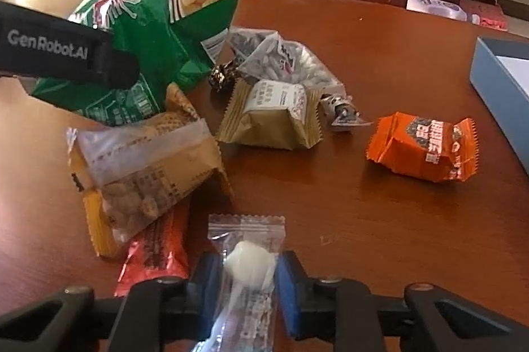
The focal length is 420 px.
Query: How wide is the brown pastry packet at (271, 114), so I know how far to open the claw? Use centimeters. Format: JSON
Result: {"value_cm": 5.7}
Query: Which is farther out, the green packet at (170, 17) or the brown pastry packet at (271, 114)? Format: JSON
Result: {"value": "brown pastry packet"}
